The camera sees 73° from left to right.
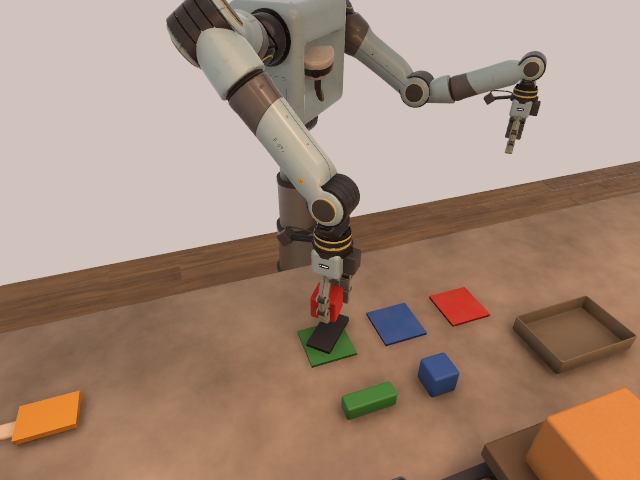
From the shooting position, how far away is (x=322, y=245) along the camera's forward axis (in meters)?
0.69

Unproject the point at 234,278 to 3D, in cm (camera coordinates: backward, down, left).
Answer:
(-242.5, 21.7, 48.1)

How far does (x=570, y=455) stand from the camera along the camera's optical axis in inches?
19.38

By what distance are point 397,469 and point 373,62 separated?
1.10 meters

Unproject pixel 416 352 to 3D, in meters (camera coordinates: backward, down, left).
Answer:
(-0.817, 0.213, -0.183)

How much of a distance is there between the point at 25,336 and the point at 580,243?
1288 mm

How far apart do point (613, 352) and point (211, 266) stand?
207.9 centimetres

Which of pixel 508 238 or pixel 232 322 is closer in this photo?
pixel 232 322

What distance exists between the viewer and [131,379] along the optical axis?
0.77 metres

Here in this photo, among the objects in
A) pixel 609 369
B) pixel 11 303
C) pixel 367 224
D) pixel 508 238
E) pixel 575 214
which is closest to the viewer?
pixel 609 369

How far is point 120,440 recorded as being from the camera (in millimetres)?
675

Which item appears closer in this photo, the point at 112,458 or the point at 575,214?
the point at 112,458

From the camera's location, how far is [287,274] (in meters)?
1.00

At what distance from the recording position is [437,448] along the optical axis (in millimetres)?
665

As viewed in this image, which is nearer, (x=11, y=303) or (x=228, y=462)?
(x=228, y=462)

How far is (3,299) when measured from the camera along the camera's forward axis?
228.4 centimetres

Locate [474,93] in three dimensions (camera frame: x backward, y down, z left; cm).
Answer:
(-124.6, -42.4, -44.7)

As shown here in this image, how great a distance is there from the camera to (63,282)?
2.40 m

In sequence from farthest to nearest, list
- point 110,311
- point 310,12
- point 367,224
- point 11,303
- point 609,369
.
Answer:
point 367,224
point 11,303
point 310,12
point 110,311
point 609,369

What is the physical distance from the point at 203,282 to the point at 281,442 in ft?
5.99

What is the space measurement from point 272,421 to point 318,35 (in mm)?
904

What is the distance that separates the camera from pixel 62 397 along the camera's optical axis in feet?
2.36

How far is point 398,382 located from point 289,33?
31.48 inches
